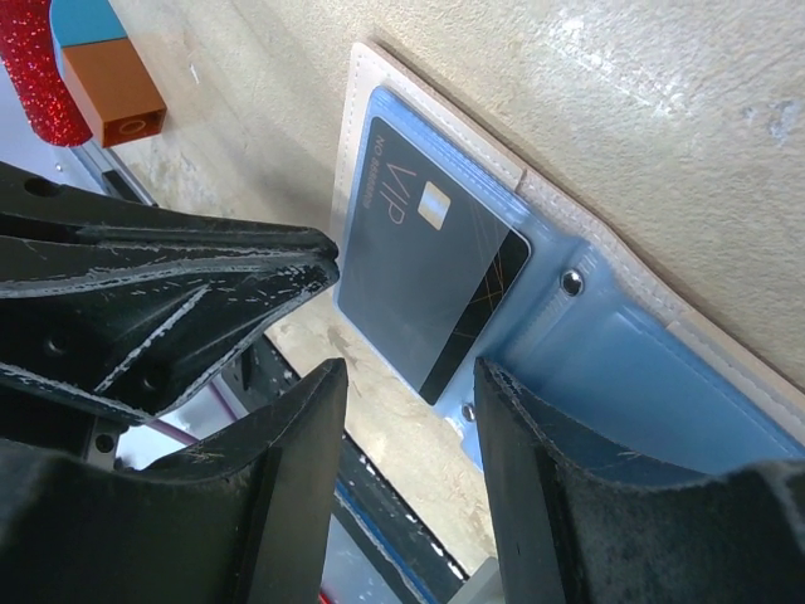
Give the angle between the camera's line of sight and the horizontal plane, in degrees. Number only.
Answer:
32
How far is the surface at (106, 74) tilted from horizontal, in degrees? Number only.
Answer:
90
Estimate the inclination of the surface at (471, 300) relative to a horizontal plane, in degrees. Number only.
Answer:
2
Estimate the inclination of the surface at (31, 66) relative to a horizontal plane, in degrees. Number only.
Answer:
56
